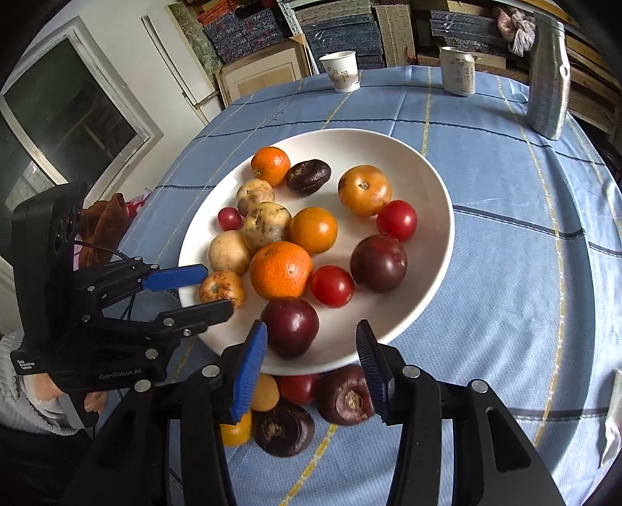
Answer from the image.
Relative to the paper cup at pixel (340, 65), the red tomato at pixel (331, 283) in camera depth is closer.
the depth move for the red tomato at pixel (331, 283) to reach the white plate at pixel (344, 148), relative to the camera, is farther
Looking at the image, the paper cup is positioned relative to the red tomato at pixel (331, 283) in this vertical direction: up.
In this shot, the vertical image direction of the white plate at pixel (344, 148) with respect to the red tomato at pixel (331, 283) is up.
